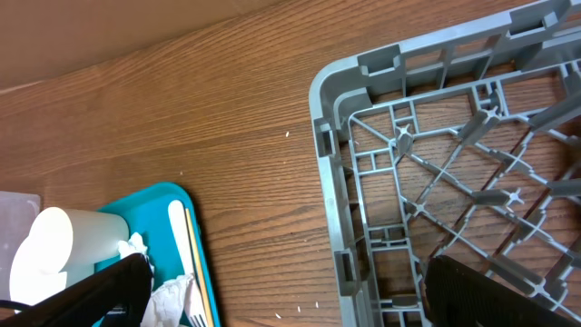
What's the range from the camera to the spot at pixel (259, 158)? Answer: Its depth is about 34.4 cm.
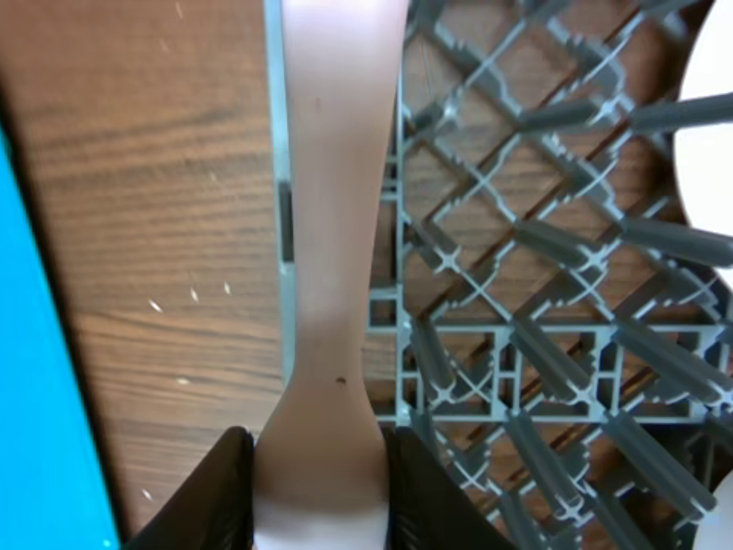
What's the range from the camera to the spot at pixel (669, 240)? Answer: Its depth is about 22.1 cm.
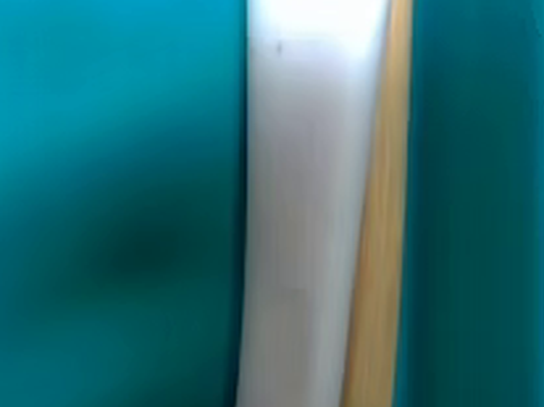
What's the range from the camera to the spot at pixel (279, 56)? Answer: Its depth is about 10.7 cm.
